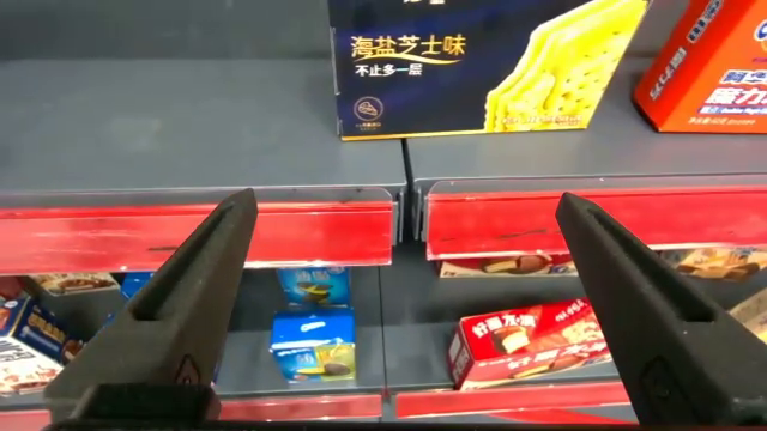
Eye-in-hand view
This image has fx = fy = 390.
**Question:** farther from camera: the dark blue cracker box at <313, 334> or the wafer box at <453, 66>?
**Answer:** The dark blue cracker box

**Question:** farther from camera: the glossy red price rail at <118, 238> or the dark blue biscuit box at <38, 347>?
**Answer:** The dark blue biscuit box

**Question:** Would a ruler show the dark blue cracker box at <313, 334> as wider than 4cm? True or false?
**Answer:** True

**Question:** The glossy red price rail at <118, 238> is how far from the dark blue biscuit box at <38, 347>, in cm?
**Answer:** Approximately 35cm

